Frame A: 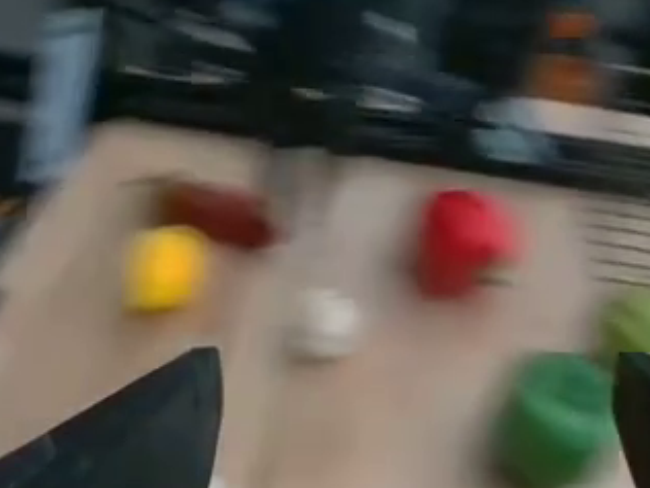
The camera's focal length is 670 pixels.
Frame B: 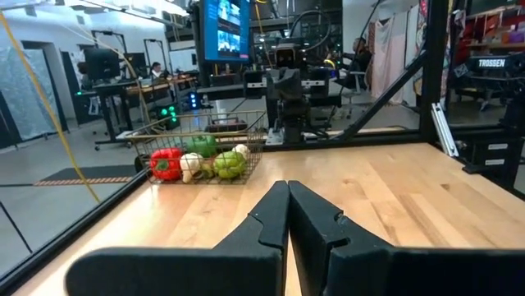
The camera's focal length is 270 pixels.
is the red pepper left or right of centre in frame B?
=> Left
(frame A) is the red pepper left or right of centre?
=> Right
